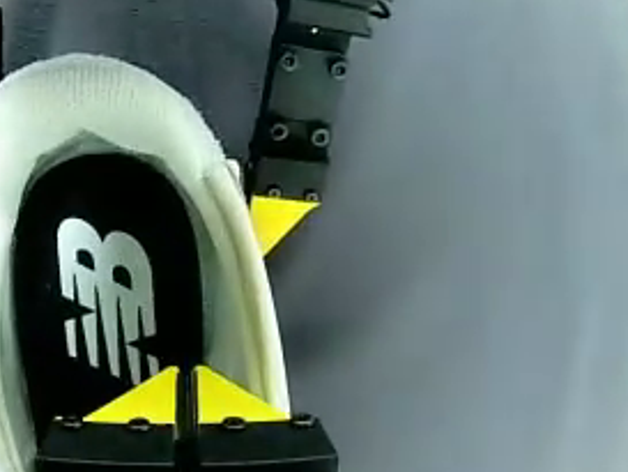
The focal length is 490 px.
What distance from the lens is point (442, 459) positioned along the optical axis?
230 mm

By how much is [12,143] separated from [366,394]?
182 millimetres

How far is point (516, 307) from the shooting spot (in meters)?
0.243

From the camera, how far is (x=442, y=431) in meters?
0.229

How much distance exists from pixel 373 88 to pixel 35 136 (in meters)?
0.164

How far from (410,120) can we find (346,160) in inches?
1.54

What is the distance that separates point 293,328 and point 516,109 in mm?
164

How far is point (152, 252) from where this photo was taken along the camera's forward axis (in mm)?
144

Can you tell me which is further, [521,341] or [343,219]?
[521,341]

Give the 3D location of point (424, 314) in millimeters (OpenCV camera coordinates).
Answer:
(53, 37, 222)

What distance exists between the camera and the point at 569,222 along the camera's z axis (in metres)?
0.258

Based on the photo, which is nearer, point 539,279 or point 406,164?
point 406,164

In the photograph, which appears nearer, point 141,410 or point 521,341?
point 141,410

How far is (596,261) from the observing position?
268 mm

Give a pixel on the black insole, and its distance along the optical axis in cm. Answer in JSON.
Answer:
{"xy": [113, 298], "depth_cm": 14.1}

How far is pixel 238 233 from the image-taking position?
106 millimetres

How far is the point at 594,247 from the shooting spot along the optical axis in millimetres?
267

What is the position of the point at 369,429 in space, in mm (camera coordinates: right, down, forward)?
(29, 89, 215)
